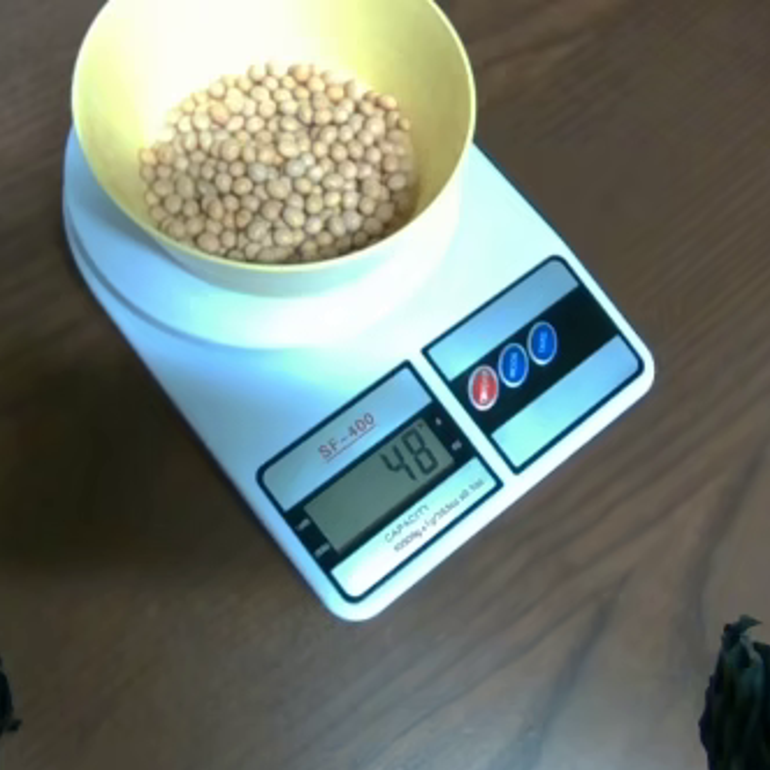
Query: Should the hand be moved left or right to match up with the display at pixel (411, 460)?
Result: Should be right.
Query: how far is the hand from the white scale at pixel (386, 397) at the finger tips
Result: approx 17.3 cm
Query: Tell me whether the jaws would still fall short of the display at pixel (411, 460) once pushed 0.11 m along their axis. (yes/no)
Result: yes
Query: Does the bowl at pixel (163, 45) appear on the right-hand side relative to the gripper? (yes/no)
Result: no
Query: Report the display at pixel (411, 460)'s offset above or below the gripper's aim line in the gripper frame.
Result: It's 5.5 cm down in the gripper's frame.
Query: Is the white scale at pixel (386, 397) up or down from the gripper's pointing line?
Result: Move the gripper down.
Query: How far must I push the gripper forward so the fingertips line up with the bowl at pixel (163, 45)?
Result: About 20.5 cm, forward only.
